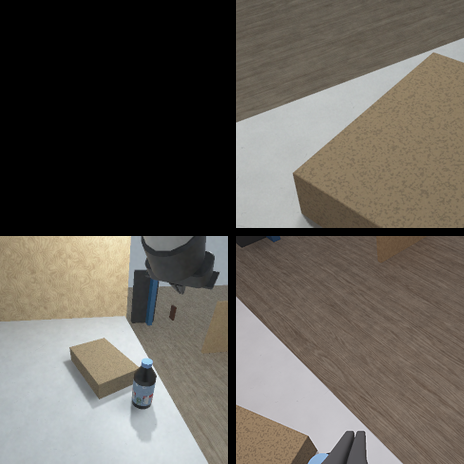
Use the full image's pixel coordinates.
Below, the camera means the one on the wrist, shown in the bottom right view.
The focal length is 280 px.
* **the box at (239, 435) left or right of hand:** left
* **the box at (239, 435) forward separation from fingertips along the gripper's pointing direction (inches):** 11.6
